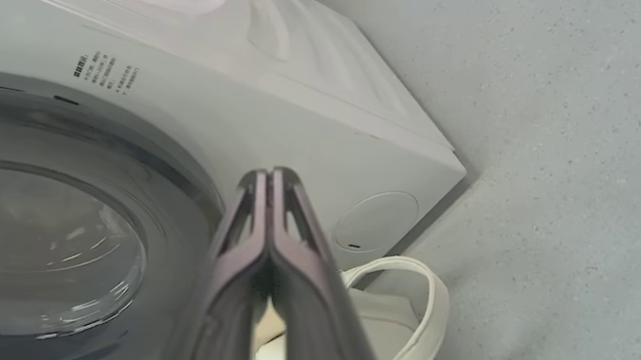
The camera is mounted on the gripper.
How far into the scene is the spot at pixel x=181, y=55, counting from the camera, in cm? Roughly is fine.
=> Roughly 38 cm from the viewpoint.
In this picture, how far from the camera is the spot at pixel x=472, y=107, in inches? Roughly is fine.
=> 25 in.
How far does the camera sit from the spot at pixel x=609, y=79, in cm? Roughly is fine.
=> The camera is 51 cm from the spot at pixel x=609, y=79.
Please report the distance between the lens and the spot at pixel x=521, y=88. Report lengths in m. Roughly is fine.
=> Around 0.59 m.
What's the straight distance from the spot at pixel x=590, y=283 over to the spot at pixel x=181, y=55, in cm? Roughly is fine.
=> About 44 cm, straight-line.
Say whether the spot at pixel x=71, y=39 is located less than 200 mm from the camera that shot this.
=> no
